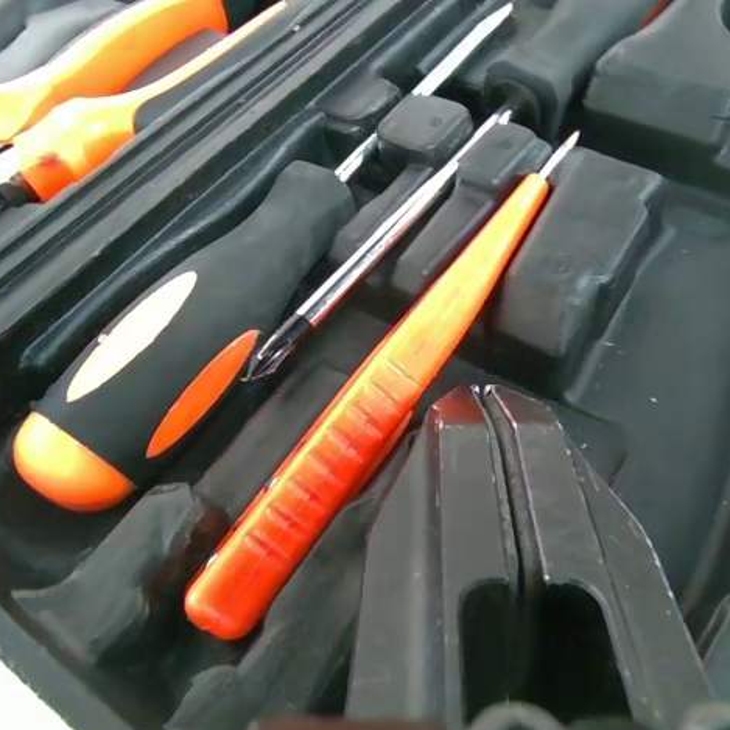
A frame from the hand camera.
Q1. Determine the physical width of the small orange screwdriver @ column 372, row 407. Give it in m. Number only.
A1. 0.012

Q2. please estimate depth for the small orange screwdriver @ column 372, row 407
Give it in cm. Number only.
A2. 10.0

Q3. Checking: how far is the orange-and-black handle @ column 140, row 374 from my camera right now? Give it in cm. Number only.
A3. 10.6

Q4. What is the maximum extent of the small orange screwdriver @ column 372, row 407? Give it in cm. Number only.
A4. 10.3

